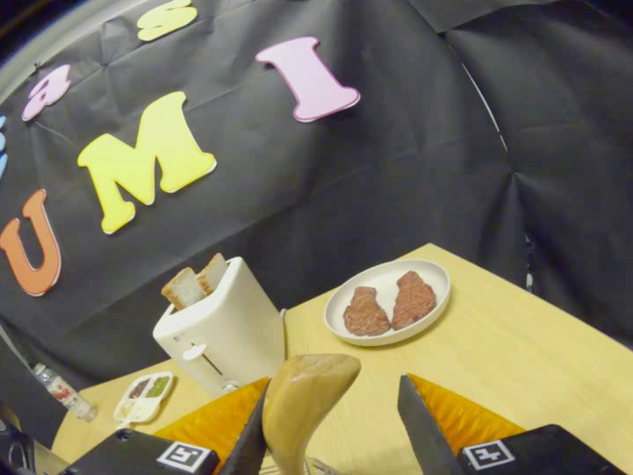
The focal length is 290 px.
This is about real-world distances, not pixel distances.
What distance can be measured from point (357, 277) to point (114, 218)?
640 mm

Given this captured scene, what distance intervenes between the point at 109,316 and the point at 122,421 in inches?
15.23

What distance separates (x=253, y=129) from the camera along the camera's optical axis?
2.030 feet

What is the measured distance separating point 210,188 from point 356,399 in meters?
0.58

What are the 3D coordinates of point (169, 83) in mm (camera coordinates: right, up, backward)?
(-403, 491, -586)

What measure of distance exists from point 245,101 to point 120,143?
1.191 ft

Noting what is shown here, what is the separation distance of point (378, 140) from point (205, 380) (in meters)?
0.65

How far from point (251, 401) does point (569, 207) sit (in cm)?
80.8

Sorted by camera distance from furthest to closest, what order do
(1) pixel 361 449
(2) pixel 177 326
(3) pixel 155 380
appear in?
(3) pixel 155 380 > (2) pixel 177 326 > (1) pixel 361 449

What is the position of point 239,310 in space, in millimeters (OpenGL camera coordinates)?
(-98, -101, -334)

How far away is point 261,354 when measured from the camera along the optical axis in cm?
32.7

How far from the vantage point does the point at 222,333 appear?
0.30 metres

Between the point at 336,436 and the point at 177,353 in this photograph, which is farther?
the point at 177,353

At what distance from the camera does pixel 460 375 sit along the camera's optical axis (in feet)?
0.74

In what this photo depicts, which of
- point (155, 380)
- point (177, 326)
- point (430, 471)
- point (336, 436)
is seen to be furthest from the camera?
point (155, 380)

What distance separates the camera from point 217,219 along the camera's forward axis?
63.7cm

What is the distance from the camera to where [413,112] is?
62.5cm

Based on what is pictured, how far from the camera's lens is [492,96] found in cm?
58.4

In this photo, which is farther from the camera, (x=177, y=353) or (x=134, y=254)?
(x=134, y=254)

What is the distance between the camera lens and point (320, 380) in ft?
0.30

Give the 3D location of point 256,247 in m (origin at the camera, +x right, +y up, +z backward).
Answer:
(-0.139, -0.023, -0.651)

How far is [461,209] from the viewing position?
671 millimetres

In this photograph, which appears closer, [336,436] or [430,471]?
[430,471]
